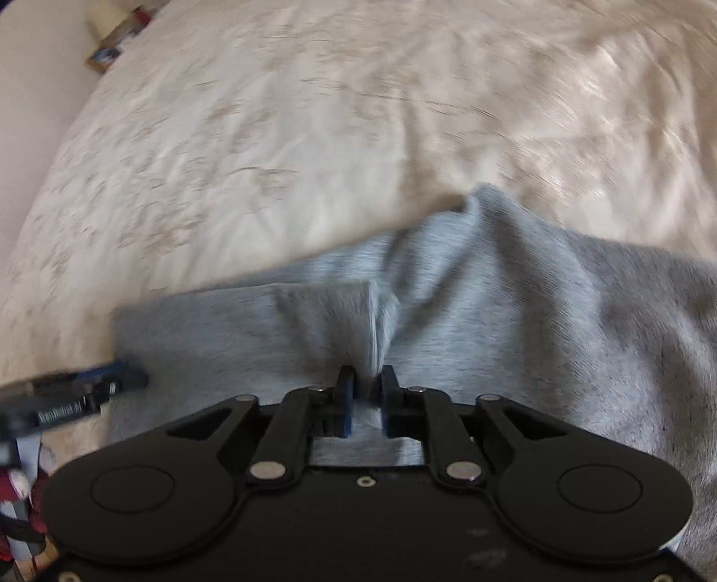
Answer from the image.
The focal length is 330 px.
So how far away from us is pixel (580, 160) in this picture? Answer: 197 millimetres.
Between pixel (453, 226) and pixel (312, 200), which is at greater depth? Answer: Pixel (312, 200).
which of pixel (508, 286) and pixel (267, 122) does the camera see from farther away Answer: Pixel (267, 122).
Give the depth of pixel (413, 242) relative to the camera. Answer: 199 millimetres.
What distance is pixel (478, 424) from the camera at? Answer: 86 millimetres.
